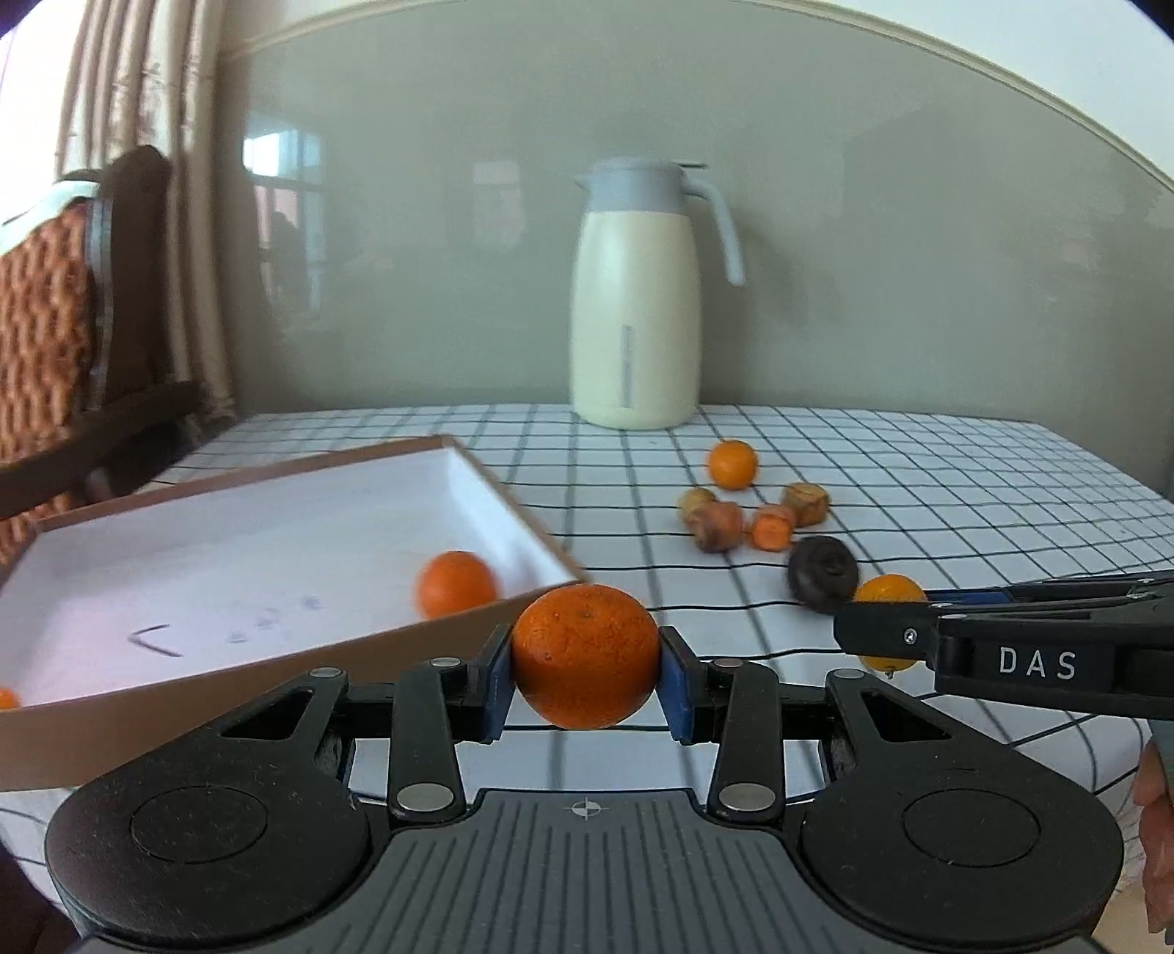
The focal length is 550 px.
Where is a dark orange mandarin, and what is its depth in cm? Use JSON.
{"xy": [585, 641], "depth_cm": 12.5}
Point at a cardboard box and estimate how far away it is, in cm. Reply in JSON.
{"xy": [152, 610], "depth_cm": 24.0}
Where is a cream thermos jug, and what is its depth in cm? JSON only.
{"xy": [637, 279], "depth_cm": 47.3}
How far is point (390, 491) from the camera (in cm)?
36.3
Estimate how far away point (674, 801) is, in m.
0.06
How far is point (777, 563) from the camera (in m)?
0.30
